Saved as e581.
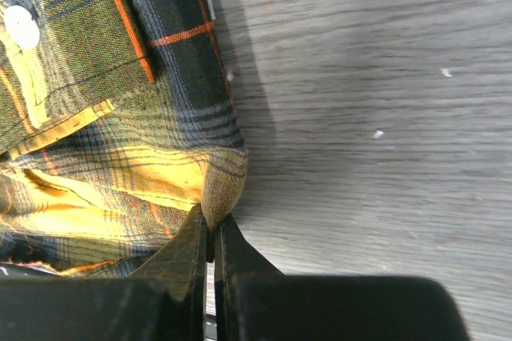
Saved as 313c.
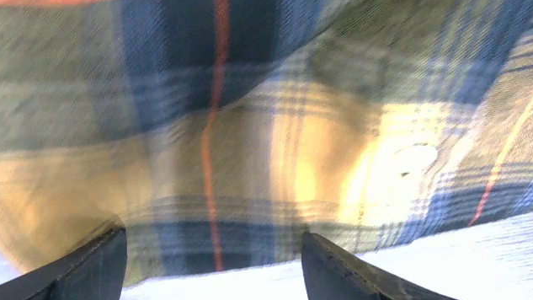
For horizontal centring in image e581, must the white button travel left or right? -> Right.
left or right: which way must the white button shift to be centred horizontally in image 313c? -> Left.
